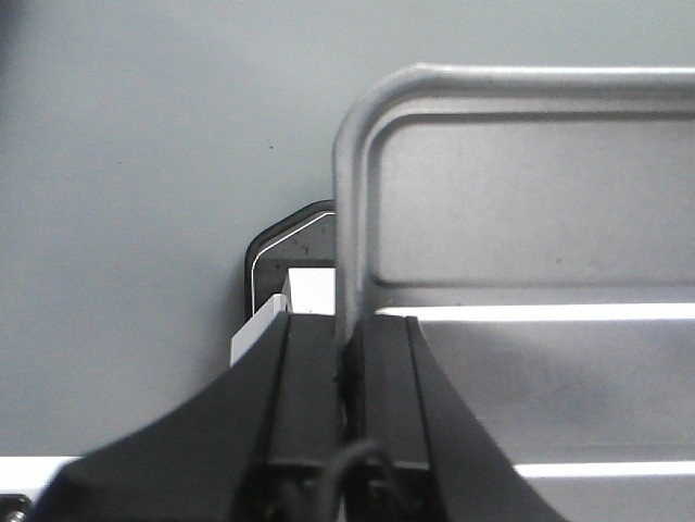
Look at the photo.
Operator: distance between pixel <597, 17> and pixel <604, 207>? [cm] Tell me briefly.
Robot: Close to 114.1 centimetres.
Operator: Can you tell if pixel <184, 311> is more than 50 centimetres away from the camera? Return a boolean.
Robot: True
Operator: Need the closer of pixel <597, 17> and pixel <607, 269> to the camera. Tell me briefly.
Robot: Going with pixel <607, 269>.
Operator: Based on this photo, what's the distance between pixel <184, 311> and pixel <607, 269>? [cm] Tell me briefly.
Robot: Approximately 102.2 centimetres.
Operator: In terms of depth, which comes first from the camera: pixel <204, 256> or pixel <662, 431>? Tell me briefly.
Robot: Pixel <662, 431>.
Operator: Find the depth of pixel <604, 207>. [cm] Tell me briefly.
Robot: 13.1 centimetres or so.
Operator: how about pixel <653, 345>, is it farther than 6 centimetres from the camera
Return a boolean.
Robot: True
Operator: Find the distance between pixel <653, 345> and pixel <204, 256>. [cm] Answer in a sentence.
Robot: My estimate is 91.3 centimetres.
